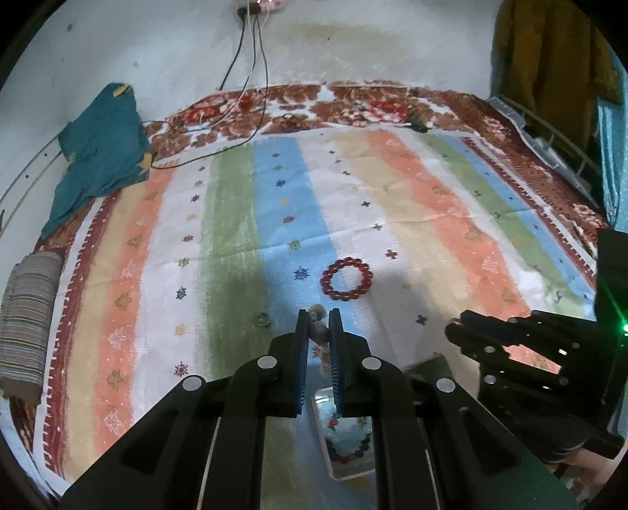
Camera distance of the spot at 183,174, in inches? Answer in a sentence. The depth of the spot at 183,174 is 20.4 inches.
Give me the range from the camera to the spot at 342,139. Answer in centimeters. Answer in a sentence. From where the picture was taken, the spot at 342,139 is about 61.0 centimeters away.
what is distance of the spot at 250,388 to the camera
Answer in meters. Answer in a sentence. The spot at 250,388 lies at roughly 0.066 meters from the camera.
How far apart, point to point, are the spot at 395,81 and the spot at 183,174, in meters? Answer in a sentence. The 3D distance between the spot at 395,81 and the spot at 183,174 comes to 0.920 meters.
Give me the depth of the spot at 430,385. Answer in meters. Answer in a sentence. Looking through the camera, the spot at 430,385 is about 0.068 meters away.
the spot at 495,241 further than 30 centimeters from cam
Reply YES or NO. YES
